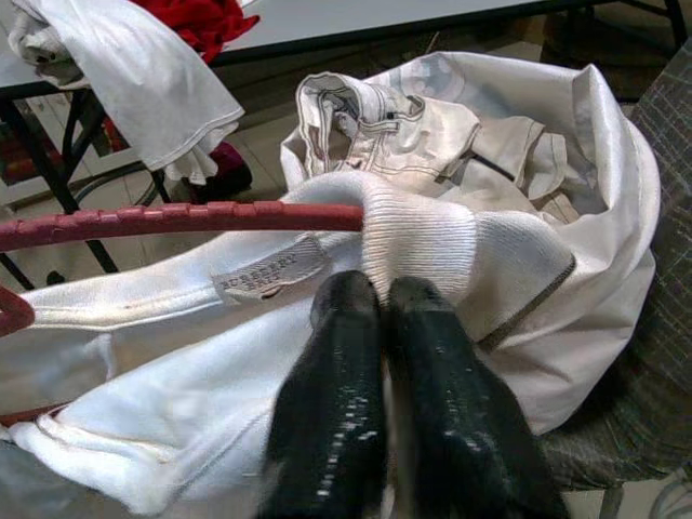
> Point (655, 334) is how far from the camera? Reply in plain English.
In camera coordinates, point (655, 334) has a depth of 18.5 in.
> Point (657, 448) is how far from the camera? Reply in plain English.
In camera coordinates, point (657, 448) has a depth of 18.5 in.
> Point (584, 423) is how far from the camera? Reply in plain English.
In camera coordinates, point (584, 423) has a depth of 20.4 in.
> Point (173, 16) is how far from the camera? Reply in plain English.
In camera coordinates, point (173, 16) has a depth of 31.6 in.
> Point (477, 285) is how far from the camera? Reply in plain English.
In camera coordinates, point (477, 285) has a depth of 4.7 in.
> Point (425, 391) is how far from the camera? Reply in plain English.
In camera coordinates, point (425, 391) has a depth of 2.5 in.
